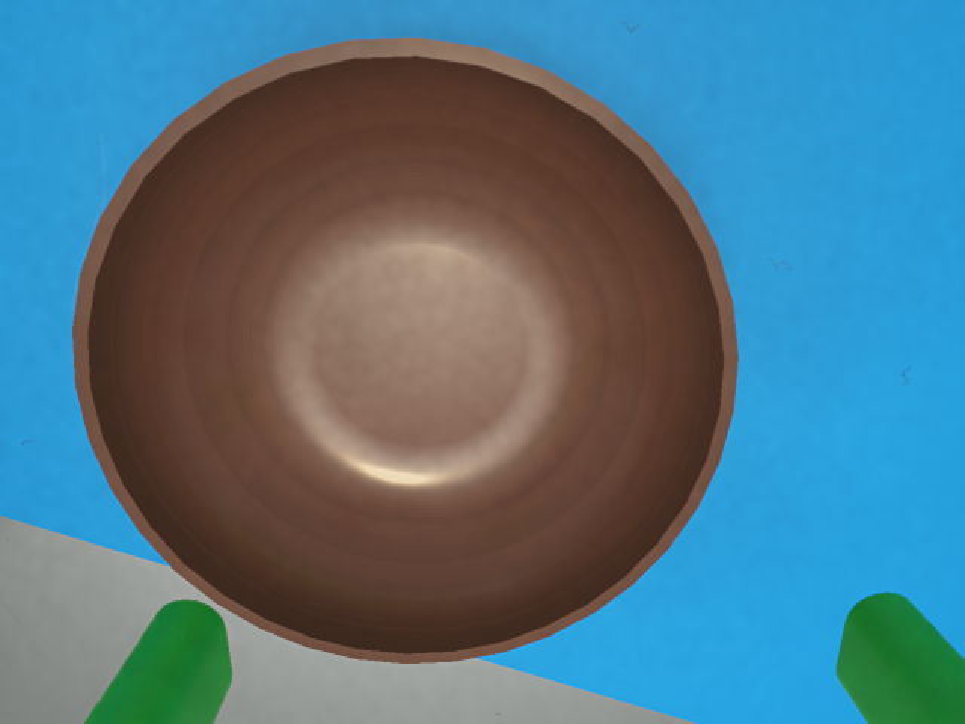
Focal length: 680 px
If I want the fingers aimed exactly at the spot at (879, 223), how do I shift them without going forward (mm)? Reply in plain English.
Answer:
Slide 92 millimetres right and 56 millimetres up.
side-to-side offset of the bowl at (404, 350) from fingertips
Measure in mm. Reply in plain English.
Answer:
I'd say 27 millimetres left.
Using the camera on my hand, how far up or down is the bowl from where I point (mm)? Reply in plain English.
Answer:
That's 25 millimetres up, gripper frame.
How far should you strafe to line up with the spot at (623, 169) (mm)? Reply in plain English.
Answer:
Around 20 millimetres right.
What side-to-side motion aligns the claw with the spot at (857, 174) (mm)? Reply in plain English.
Answer:
Maybe 84 millimetres right.
In the approach direction, what's the distance between the fingertips and the bowl (mm)? Reply in plain English.
Answer:
Looks like 77 millimetres.
Is the spot at (857, 174) still farther away than 160 millimetres along the line the tool tip is pointing? Yes or no?
Answer:
no
Forward gap along the tool axis between gripper tips and the spot at (623, 169) (mm)? Reply in plain English.
Answer:
Estimated 52 millimetres.
